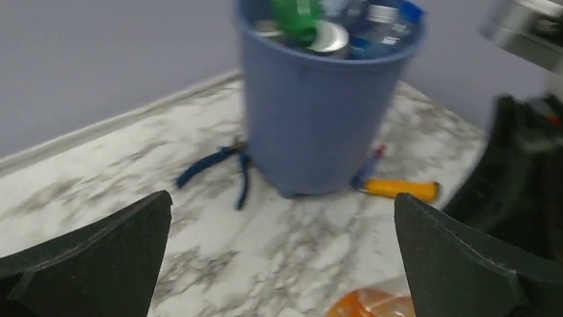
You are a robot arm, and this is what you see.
Which direction, right or left, takes the gripper farther from the bin seen at (316, 108)?
left
Assuming the fingertips can cover 60 cm in a straight line, is the green bottle close enough for them to reach? Answer yes or no.
Yes.
Does the green bottle need to move down or up in the image so that it reaches the bin seen at (316, 108)?
down
